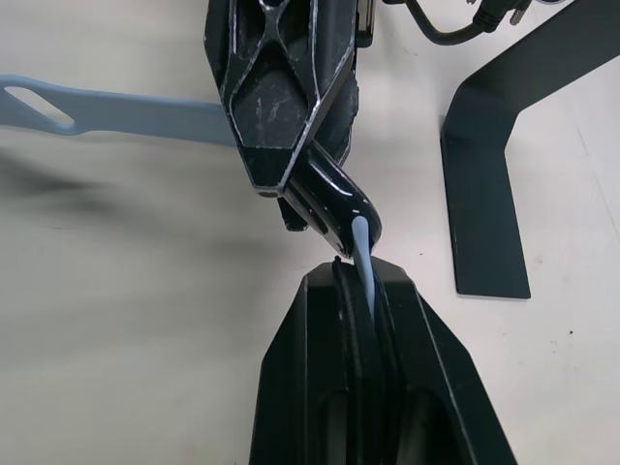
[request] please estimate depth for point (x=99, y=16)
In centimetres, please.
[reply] That's 14.8 cm.
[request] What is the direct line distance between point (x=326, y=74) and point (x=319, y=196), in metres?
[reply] Roughly 0.023 m.
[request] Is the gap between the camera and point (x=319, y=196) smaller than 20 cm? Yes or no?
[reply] yes
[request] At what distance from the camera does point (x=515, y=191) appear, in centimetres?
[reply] Roughly 23.8 cm from the viewpoint.
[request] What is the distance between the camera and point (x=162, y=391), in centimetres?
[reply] It's about 12.0 cm away.
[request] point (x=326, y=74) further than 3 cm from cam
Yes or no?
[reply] yes
